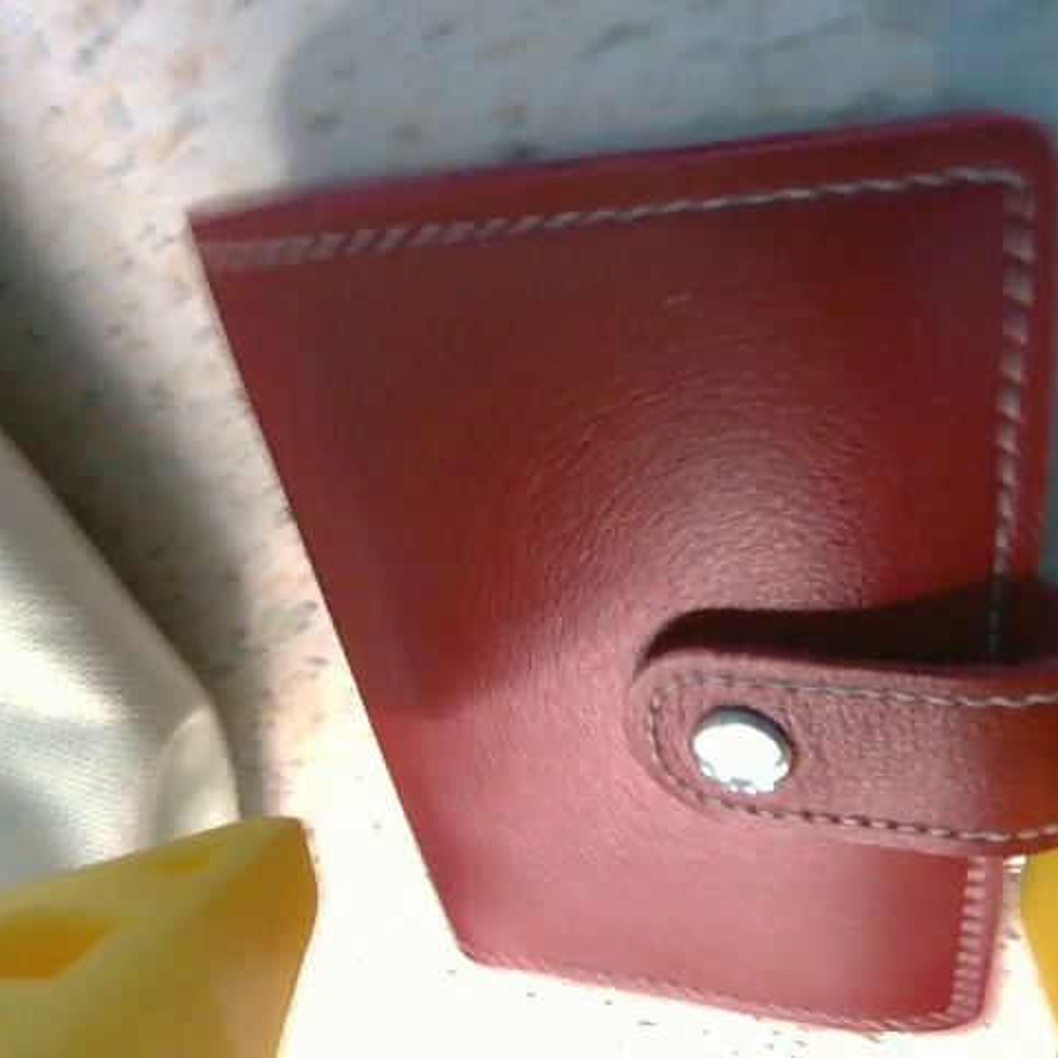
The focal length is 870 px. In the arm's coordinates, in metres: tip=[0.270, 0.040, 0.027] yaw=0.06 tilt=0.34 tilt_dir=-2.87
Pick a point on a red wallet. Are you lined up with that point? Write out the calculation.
Red wallet: at (651, 508)
Spot straight below the gripper: (672, 842)
Gap right in the picture ≈ -0.003 m
Gap up in the picture ≈ 0.041 m
Picture right, in the arm's axes = (cos(yaw), sin(yaw)) = (cos(0.06), sin(0.06)) = (0.998, 0.060)
Picture up, in the arm's axes = (-sin(yaw), cos(yaw)) = (-0.060, 0.998)
Move = gap right · picture right + gap up · picture up = -0.003 · (0.998, 0.060) + 0.041 · (-0.060, 0.998) = (-0.005, 0.041) m
Target = tip + move = (0.270, 0.040) + (-0.005, 0.041) = (0.265, 0.081) m
Distance to move = √((-0.005)² + 0.041²) = 0.041 m
Lined up (within 0.02 m)? 0.041 ≥ 0.02, so no
